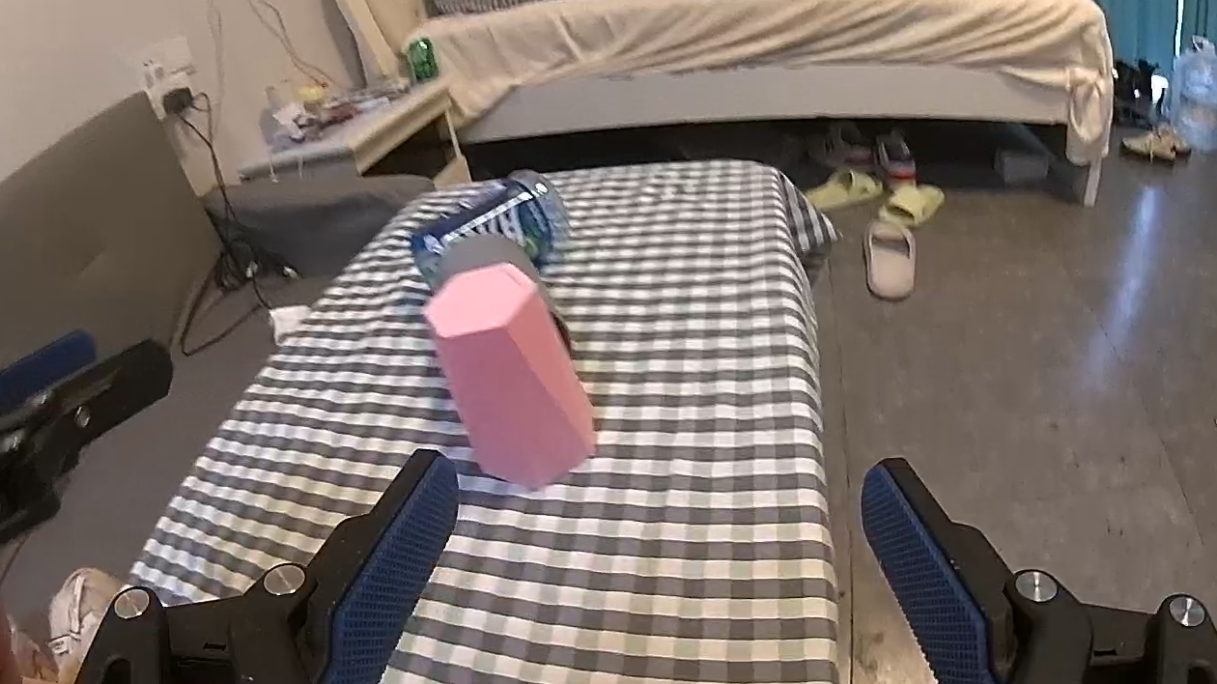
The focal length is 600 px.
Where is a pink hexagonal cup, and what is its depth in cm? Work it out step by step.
Pixel: (525, 410)
Edges: (454, 398), (568, 353)
Size in the image = √((568 - 454)² + (398 - 353)²) = 123 px
Physical size ≈ 5.7 cm
Depth = focal length · physical size / size in the image = 600 · 5.7 / 123 = 27.8 cm
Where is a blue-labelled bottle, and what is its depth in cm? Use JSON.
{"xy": [520, 210], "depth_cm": 42.2}
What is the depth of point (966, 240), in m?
1.348
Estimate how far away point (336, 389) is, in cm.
36.1
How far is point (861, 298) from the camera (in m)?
1.222
